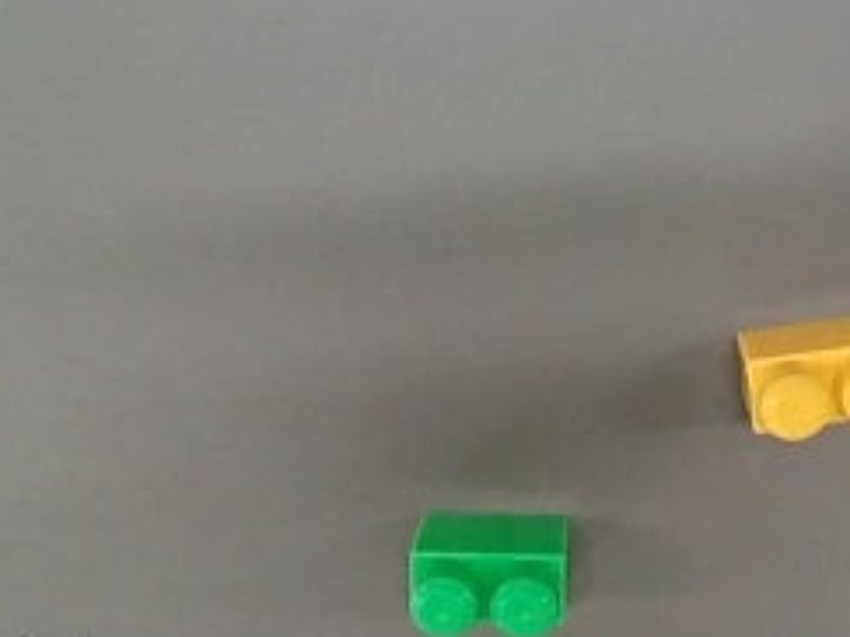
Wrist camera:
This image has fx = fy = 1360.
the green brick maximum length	65 millimeters.
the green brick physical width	46 millimeters.
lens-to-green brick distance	544 millimeters.
